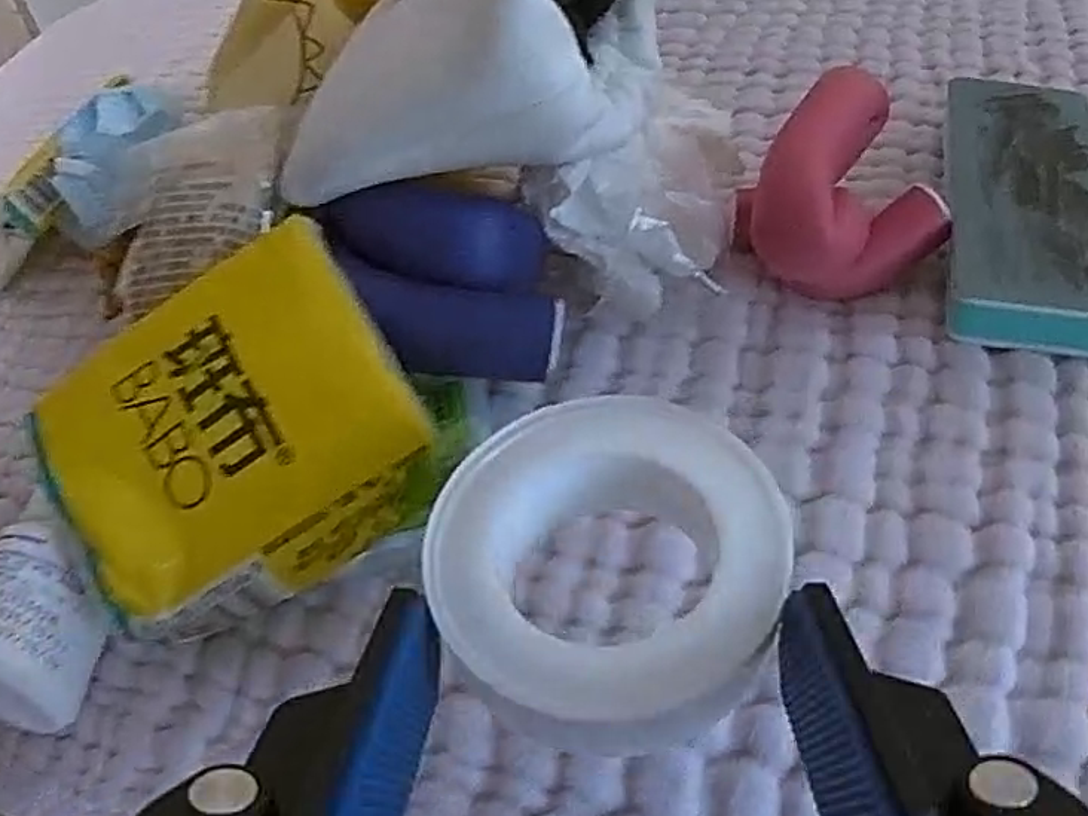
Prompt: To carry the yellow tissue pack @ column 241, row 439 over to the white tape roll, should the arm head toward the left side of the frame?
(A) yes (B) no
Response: (B) no

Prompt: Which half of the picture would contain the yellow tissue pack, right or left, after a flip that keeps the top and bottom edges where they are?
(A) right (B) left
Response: (A) right

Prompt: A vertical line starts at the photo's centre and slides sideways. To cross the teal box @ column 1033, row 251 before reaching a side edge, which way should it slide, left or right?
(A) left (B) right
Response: (B) right

